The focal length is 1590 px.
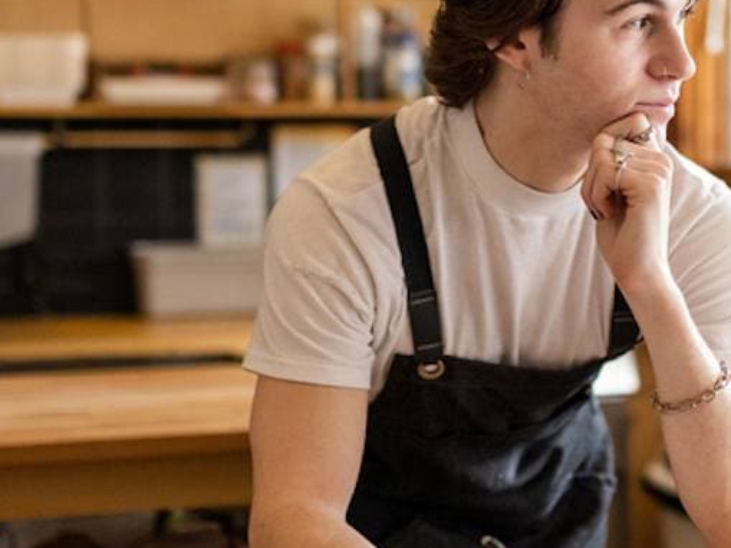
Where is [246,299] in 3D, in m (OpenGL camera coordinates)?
(-0.35, -0.08, -4.84)

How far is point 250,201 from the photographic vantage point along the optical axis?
5004 millimetres

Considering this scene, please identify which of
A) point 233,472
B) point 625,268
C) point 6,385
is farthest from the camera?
point 6,385

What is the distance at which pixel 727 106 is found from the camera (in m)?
4.71

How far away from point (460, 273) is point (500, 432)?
7.6 inches

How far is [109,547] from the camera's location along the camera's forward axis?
10.7 feet

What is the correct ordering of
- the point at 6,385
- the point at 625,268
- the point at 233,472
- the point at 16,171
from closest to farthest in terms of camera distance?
1. the point at 625,268
2. the point at 233,472
3. the point at 6,385
4. the point at 16,171

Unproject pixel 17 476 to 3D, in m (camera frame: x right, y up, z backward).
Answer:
(-0.52, -0.31, -2.47)

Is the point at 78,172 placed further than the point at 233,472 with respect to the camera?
Yes

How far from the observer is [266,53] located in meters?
5.05

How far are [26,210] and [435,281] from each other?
3.24 m

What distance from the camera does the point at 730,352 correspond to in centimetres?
171

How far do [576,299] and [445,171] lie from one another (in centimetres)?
21

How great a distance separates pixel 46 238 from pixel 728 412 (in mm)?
3620

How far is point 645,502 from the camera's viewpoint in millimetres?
3975

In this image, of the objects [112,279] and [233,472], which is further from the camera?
[112,279]

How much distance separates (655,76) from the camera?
1621 millimetres

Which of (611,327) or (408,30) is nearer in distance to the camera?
(611,327)

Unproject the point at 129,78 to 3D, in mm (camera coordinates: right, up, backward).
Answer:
(-682, 573, -4749)

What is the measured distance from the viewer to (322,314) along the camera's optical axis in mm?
1582

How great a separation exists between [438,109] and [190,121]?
329 cm

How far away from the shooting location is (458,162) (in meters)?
1.76

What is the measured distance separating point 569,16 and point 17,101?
3292 millimetres
